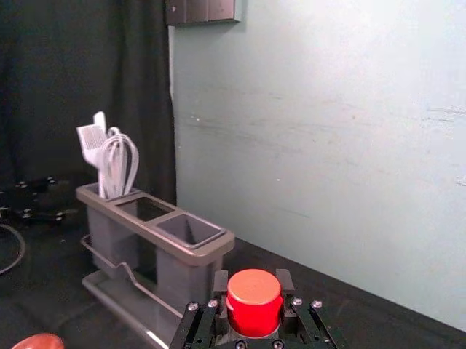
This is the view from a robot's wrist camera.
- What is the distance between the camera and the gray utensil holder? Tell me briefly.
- About 26.5 centimeters from the camera.
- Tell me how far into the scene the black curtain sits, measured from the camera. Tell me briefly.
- It's 79.8 centimeters away.
